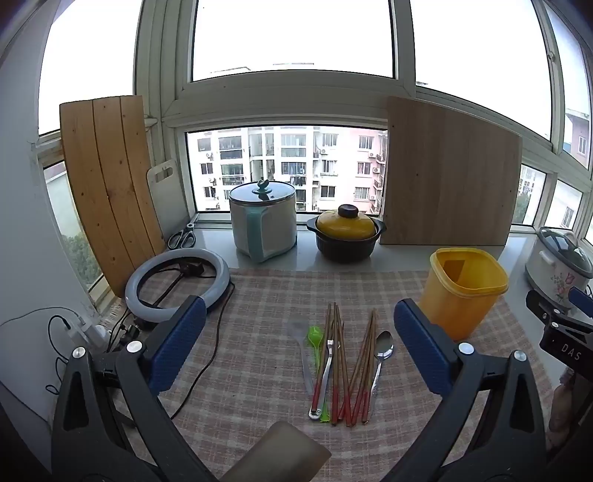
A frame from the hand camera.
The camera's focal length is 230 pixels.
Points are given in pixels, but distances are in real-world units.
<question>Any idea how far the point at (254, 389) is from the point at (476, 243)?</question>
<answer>30.3 in</answer>
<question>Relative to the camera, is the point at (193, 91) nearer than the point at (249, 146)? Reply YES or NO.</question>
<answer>YES</answer>
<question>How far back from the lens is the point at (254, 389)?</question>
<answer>10.7 in</answer>
